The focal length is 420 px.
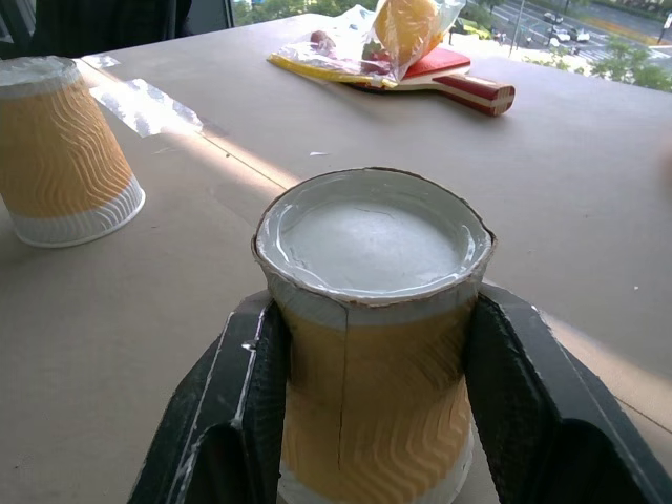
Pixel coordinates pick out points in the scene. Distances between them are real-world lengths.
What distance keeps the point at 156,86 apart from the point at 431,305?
0.449 meters

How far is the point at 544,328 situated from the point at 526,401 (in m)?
0.014

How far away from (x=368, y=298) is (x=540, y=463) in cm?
3.5

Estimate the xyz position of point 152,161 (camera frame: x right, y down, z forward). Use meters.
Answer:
(-0.134, -0.069, 0.304)

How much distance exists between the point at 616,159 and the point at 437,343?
0.986ft

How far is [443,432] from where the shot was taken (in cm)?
9.3

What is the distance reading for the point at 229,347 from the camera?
0.069 m

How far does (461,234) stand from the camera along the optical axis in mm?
89

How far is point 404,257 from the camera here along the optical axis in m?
0.083

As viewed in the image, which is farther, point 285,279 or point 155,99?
point 155,99

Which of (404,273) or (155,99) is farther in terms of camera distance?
(155,99)

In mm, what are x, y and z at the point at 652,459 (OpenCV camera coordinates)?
(42, 27, 53)

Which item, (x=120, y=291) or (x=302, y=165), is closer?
(x=120, y=291)

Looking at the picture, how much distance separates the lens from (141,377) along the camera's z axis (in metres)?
0.163

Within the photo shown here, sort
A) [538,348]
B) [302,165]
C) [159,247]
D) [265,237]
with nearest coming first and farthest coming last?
[538,348] → [265,237] → [159,247] → [302,165]

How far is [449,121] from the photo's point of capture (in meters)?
0.352

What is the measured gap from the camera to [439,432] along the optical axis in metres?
0.092

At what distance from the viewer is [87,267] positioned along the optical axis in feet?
0.705

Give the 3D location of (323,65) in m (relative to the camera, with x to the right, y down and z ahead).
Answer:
(-0.009, -0.200, 0.435)

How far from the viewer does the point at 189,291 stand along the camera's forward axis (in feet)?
0.655

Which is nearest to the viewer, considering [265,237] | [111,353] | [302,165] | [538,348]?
[538,348]

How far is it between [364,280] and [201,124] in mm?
322

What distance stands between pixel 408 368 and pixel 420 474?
0.111ft
